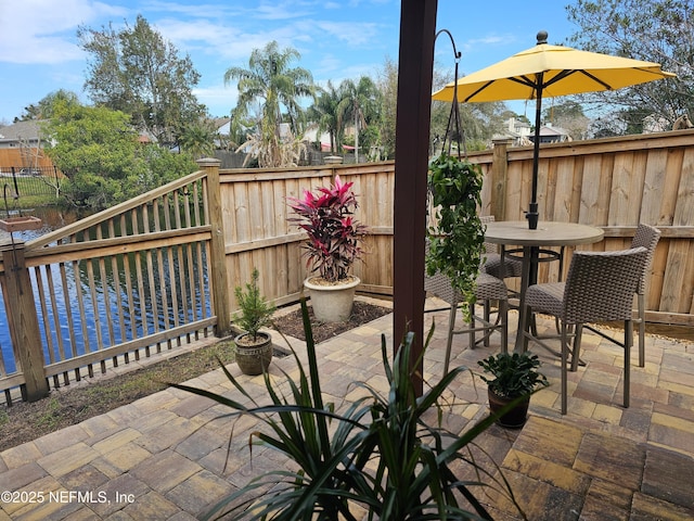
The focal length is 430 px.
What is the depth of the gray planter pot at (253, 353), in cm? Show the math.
Edge pixels: (258, 331), (258, 375)
Physical size ~ 28.9 cm
Size in the image = 375 - 331 = 44 px
Distance = focal length * physical size / size in the image = 430 * 28.9 / 44 = 282.4 cm
